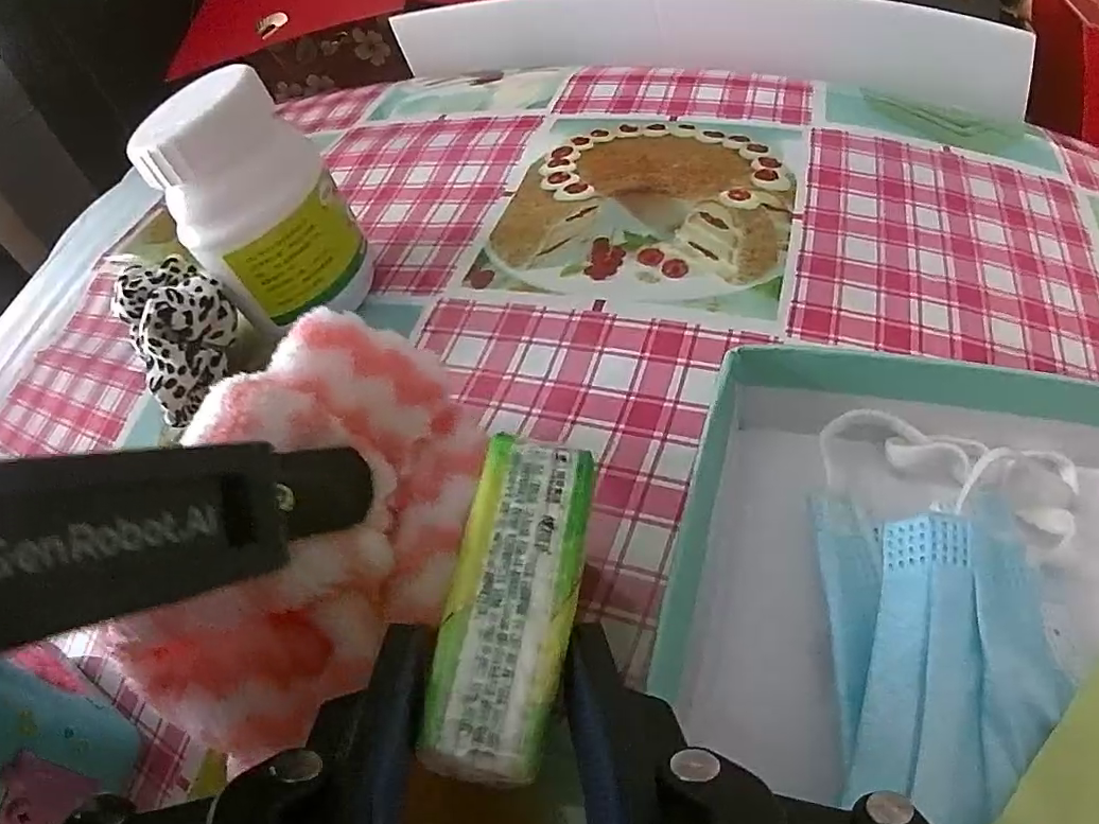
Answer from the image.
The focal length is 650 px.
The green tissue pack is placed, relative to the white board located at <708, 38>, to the left in this shot.
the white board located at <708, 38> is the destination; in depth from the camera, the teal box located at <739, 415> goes farther
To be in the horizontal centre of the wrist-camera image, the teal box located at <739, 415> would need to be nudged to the left.
